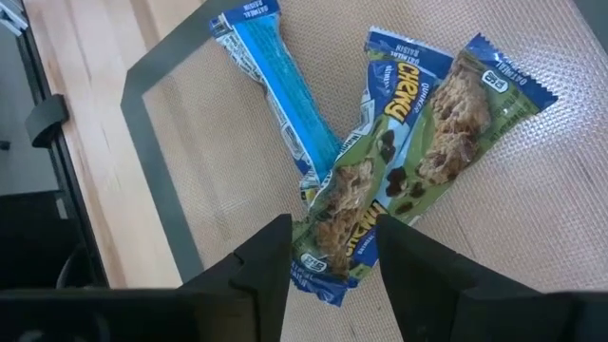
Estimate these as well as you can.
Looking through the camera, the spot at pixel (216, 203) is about 21.3 cm away.
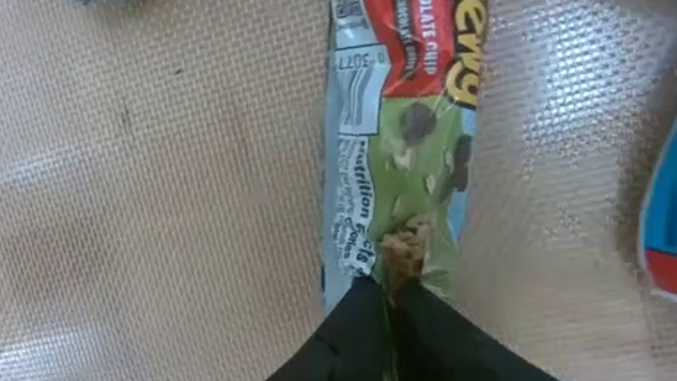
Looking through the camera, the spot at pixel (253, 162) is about 12.6 cm away.
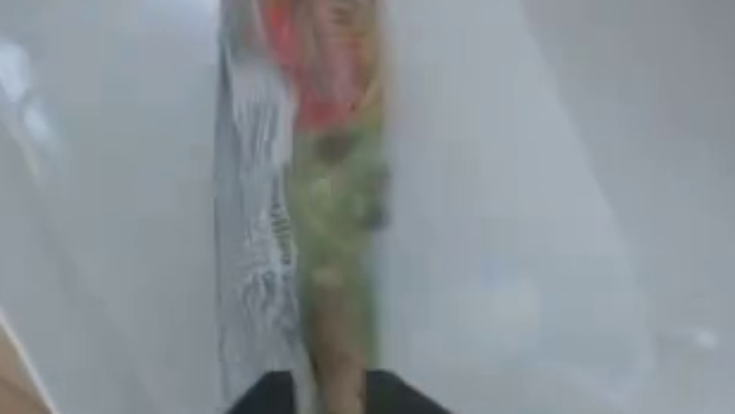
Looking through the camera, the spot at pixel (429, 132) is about 19.5 cm away.
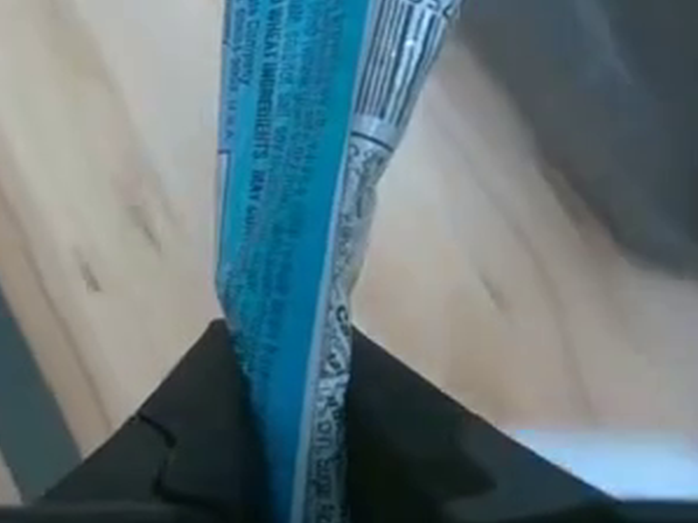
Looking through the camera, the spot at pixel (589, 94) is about 27.6 cm away.
